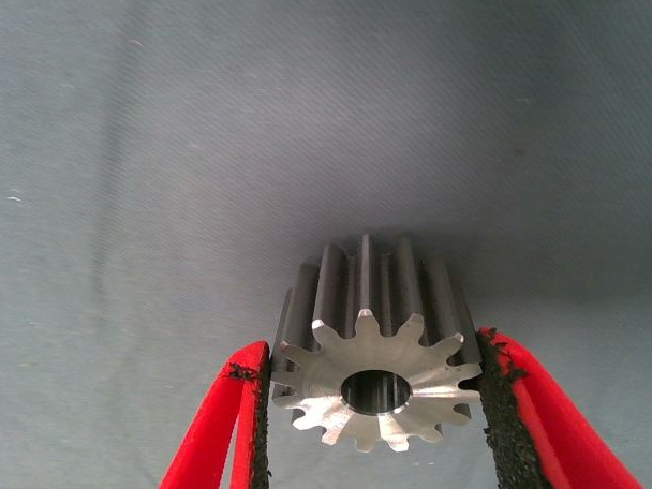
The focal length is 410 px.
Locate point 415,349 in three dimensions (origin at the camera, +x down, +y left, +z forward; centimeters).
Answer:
(2.0, -1.8, 8.1)

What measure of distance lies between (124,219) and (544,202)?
107 millimetres

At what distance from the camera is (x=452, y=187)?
0.324 ft

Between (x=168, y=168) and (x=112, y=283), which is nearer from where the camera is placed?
(x=168, y=168)

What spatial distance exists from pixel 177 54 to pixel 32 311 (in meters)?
0.092

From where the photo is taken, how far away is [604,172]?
0.097m

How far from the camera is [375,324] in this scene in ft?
0.256

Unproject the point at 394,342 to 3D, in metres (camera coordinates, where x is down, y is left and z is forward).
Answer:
(0.019, -0.013, 0.080)

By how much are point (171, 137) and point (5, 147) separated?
38 mm

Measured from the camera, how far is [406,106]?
0.088m

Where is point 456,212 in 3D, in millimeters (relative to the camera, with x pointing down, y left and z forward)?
(-8, -33, 104)

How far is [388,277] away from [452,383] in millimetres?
26

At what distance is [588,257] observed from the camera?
0.113 meters

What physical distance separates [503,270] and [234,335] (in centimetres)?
8.4

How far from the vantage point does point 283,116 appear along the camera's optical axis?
9.0cm

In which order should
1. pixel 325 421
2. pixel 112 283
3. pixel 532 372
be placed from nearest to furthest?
1. pixel 532 372
2. pixel 325 421
3. pixel 112 283

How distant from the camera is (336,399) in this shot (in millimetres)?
90

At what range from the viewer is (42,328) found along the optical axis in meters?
0.129

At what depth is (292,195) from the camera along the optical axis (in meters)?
0.101

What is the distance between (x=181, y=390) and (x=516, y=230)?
123 mm

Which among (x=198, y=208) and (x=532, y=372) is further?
(x=198, y=208)

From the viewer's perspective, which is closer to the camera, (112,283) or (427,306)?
(427,306)

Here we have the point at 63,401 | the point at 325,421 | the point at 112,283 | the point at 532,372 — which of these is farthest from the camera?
the point at 63,401
